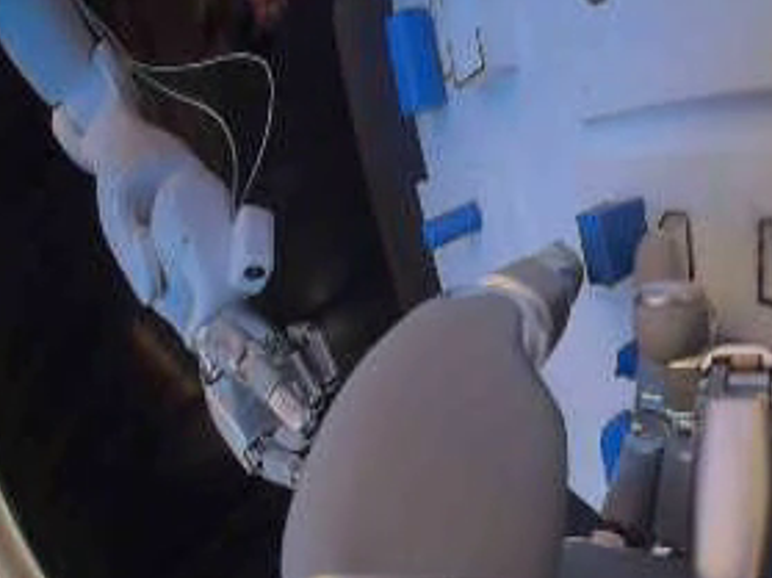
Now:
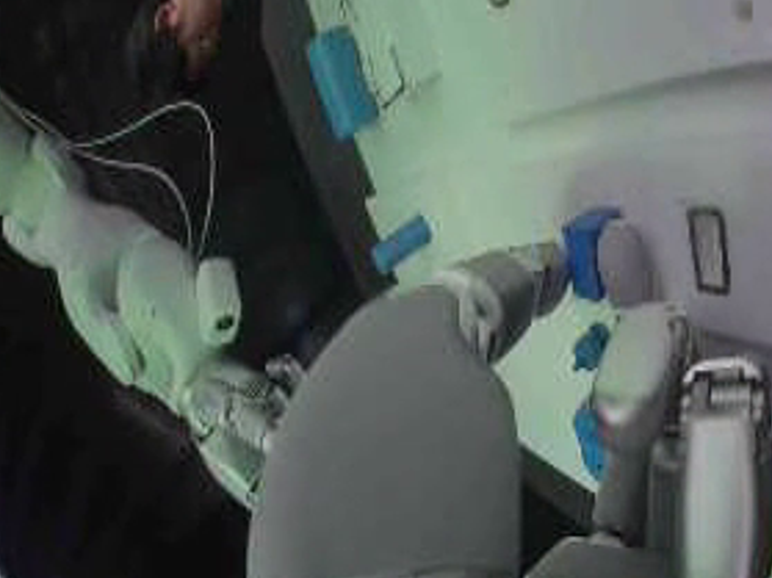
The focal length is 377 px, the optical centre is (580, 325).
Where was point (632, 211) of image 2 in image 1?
[700, 216]
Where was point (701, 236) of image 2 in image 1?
[769, 248]
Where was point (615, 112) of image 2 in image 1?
[695, 118]
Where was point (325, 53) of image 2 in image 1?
[402, 30]
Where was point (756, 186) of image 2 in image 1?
out of view
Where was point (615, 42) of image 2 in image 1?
[705, 50]
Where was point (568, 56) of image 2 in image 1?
[657, 58]
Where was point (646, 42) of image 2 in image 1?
[735, 53]
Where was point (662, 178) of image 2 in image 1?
[735, 187]
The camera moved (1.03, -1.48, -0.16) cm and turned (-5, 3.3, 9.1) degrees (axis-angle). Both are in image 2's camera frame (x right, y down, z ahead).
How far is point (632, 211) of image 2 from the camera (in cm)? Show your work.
In image 1: (700, 216)
Lens distortion: too large to triangulate
Estimated depth ≈ 12.2 cm
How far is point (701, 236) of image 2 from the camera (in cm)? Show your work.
In image 1: (769, 248)
Lens distortion: too large to triangulate
Estimated depth ≈ 10.8 cm
